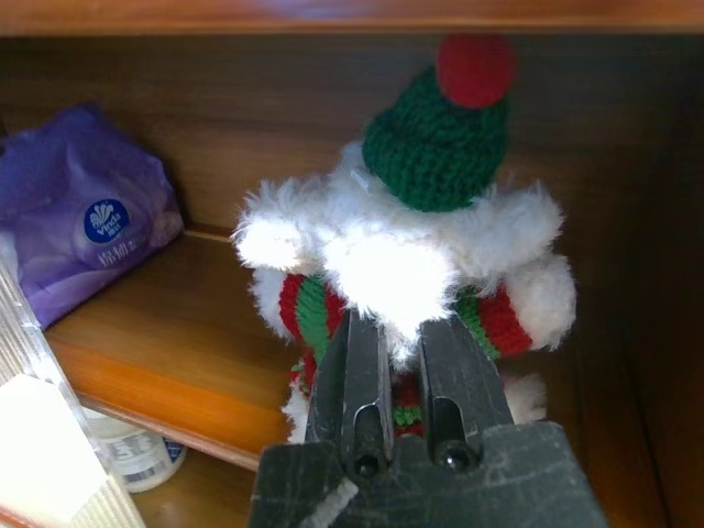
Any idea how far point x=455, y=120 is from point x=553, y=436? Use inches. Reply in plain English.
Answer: That's roughly 2.9 inches.
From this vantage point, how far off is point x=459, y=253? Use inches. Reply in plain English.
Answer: About 4.0 inches from the camera.
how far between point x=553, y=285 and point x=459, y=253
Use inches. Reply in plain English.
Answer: I'd say 1.1 inches.
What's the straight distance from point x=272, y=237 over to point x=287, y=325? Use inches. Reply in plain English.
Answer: I get 1.3 inches.
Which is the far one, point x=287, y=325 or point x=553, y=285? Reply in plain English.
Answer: It's point x=287, y=325.
